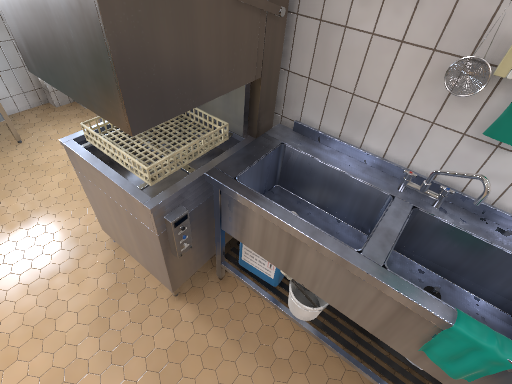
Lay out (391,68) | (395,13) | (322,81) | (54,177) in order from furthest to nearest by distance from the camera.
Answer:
(54,177), (322,81), (391,68), (395,13)

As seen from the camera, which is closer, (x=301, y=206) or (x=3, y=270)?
(x=301, y=206)

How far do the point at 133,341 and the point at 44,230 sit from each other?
3.588 ft

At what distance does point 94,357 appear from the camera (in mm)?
1500

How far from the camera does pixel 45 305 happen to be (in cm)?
166.9

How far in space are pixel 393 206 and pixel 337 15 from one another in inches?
32.20

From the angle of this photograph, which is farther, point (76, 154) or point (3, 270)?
point (3, 270)

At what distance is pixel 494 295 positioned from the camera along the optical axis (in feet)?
3.990

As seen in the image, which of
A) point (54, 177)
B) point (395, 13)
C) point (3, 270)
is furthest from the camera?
point (54, 177)

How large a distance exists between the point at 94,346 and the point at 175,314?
1.412 ft

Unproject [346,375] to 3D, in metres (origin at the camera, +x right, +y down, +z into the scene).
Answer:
(0.479, 0.971, 1.529)

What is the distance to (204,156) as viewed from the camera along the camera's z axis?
171.6 cm

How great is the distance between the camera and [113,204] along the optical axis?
1.455 metres

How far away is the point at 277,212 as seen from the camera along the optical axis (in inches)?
45.07

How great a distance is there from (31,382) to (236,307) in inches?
41.57

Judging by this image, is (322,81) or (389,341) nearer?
(389,341)

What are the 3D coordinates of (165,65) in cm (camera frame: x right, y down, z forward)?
(-28.1, -39.3, 89.8)

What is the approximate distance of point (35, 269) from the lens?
1.823 metres

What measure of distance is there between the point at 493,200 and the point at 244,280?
1.228 meters

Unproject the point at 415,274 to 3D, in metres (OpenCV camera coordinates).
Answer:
(0.733, 0.379, 1.328)

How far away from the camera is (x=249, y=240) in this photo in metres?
1.372

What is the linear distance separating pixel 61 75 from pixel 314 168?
3.653ft

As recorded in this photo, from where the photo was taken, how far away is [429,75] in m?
1.085
